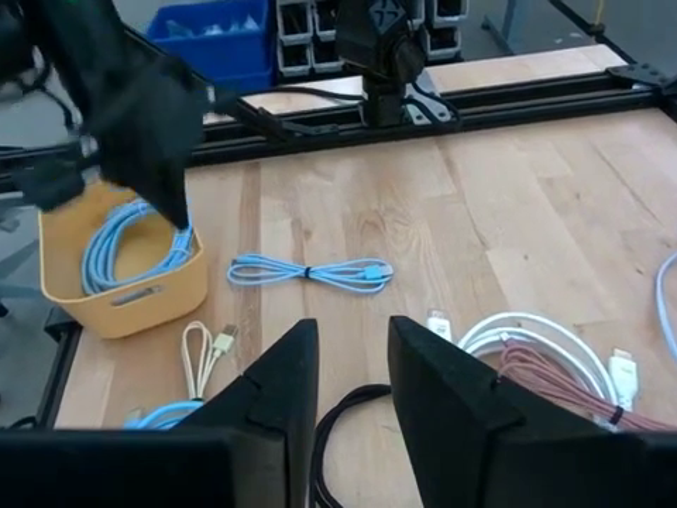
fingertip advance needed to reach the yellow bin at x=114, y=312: 268 mm
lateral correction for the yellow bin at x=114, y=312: Left
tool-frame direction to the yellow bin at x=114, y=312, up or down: Down
